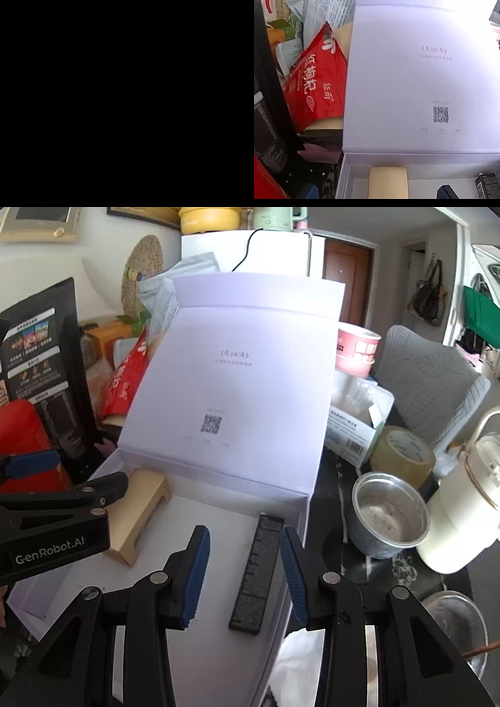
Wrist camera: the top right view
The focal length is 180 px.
Estimate depth: point (370,113). Give it in meters.
It's 0.208 m away.

Determine whether point (255,121) or point (367,94) is closer to the camera.
Point (255,121) is the nearer one.

Any idea how far point (337,11) is from point (370,115)? Give it in meters.
Approximately 0.228 m.

Compute the depth of point (337,11) in camera coordinates. Give it in meters.
I'd estimate 0.316 m.

